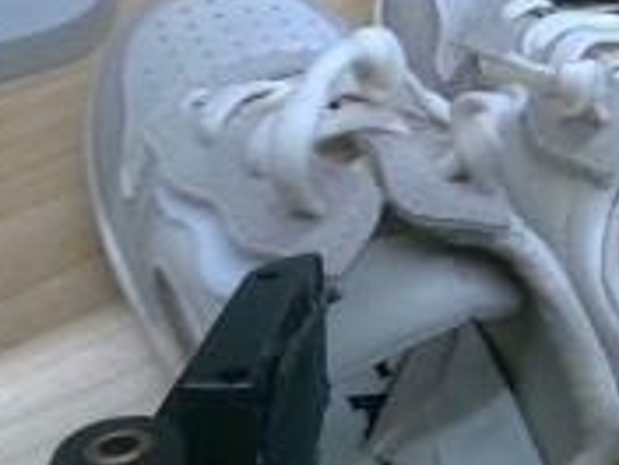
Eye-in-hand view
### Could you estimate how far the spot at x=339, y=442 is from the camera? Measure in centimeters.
Approx. 13.9 cm

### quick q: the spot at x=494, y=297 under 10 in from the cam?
Yes

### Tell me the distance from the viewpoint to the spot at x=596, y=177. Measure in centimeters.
Approx. 12.5 cm

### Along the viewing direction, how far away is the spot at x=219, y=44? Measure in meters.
Approx. 0.161 m

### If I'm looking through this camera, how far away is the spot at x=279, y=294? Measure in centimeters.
Approx. 8.6 cm

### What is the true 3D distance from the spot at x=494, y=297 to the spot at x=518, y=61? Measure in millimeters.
Approx. 45 mm

